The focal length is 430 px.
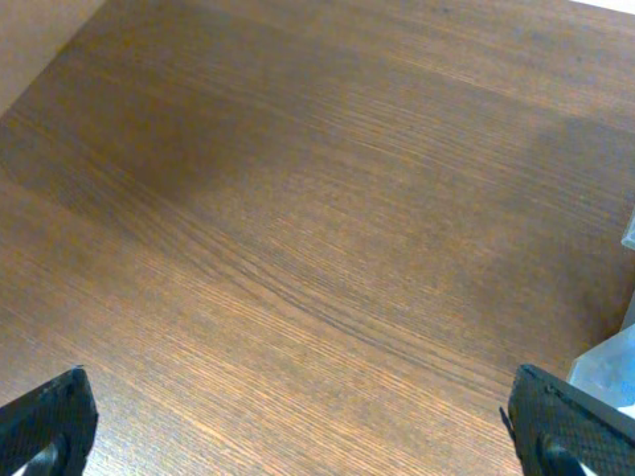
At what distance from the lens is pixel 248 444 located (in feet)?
0.998

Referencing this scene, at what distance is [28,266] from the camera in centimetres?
37.5

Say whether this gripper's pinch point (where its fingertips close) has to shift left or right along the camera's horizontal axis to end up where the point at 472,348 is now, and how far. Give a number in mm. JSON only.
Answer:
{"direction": "right", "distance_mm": 119}

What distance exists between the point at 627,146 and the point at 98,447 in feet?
1.638

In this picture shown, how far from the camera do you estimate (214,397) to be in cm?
31.9

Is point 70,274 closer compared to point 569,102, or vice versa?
point 70,274

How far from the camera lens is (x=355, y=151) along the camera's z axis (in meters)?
0.400

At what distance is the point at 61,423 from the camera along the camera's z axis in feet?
0.266

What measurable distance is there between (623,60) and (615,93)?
0.144ft

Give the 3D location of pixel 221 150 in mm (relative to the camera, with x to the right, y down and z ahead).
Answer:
(-92, -84, 411)

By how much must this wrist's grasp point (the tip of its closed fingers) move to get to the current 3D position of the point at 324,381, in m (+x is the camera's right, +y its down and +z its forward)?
(0.009, 0.073, 0.223)

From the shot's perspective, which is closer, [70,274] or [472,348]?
[472,348]

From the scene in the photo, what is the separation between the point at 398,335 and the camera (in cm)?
32.9

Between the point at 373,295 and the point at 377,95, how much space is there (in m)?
0.203

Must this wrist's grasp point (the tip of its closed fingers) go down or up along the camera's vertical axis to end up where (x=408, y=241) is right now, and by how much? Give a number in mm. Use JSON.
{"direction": "up", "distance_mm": 31}

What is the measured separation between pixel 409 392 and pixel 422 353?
0.097 feet

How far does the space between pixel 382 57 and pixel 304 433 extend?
1.187 ft

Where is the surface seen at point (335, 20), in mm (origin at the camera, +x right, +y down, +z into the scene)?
(20, -240, 472)

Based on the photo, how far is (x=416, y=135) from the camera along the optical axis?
0.402m

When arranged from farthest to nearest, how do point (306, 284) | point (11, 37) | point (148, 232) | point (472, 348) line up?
1. point (11, 37)
2. point (148, 232)
3. point (306, 284)
4. point (472, 348)

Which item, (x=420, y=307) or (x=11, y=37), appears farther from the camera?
(x=11, y=37)

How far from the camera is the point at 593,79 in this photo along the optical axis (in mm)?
413

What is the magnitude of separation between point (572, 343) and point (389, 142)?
221mm

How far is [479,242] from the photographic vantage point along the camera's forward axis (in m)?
0.354

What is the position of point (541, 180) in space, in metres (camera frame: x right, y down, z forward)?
(0.193, -0.050, 0.373)

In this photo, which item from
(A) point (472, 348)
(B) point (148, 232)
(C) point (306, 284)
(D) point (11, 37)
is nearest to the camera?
(A) point (472, 348)

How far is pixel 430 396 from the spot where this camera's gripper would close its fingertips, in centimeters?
24.4
